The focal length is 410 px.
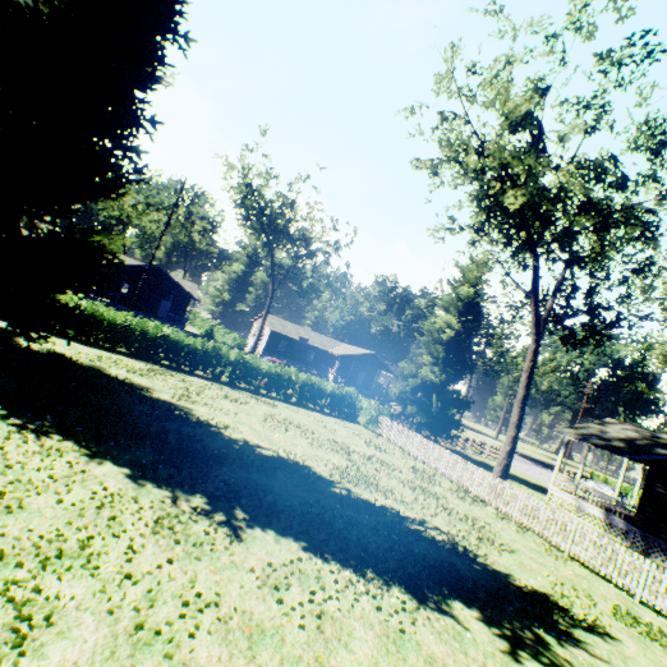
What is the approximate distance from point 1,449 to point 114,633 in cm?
535

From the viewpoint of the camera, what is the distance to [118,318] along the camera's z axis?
24726mm

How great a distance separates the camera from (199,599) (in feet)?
20.3

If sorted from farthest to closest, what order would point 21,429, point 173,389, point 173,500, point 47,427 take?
point 173,389
point 47,427
point 21,429
point 173,500

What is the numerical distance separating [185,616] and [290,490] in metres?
6.28

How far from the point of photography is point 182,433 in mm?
13440

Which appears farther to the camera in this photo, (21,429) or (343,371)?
(343,371)

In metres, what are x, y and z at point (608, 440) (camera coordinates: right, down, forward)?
(17.12, 6.63, 24.70)

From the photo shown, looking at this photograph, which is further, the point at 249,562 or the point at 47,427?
the point at 47,427

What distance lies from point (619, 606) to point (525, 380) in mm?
10686

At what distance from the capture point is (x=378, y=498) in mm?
14063

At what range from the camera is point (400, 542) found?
10.9 m

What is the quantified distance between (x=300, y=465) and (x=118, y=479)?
684 cm

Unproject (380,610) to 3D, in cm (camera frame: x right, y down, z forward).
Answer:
(87, 504, 751)

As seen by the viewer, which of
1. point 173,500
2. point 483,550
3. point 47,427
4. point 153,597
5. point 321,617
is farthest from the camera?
point 483,550

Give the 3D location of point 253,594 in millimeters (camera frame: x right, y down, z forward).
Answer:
(-1266, 4213, 6734)

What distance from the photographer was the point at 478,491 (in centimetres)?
1949

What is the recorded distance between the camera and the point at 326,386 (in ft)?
96.9

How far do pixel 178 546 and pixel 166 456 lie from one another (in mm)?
4187

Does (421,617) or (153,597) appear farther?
(421,617)

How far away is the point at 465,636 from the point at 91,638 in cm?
630

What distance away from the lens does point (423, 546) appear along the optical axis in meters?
11.3

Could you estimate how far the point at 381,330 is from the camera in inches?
3013
